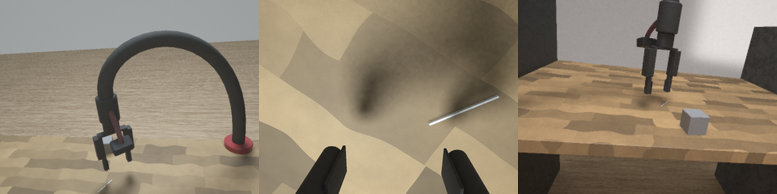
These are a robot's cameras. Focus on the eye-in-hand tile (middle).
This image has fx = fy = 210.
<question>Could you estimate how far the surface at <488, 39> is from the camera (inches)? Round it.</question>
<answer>It's about 6 in away.</answer>
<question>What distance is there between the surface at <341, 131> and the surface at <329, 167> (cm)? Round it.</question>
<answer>Roughly 7 cm in a straight line.</answer>
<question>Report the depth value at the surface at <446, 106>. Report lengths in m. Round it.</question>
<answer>0.17 m or so.</answer>
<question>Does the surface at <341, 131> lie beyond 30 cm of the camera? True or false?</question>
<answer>false</answer>
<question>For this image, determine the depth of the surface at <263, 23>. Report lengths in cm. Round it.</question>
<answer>I'd say 16 cm.</answer>
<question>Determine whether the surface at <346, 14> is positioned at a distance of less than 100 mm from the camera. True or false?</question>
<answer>false</answer>
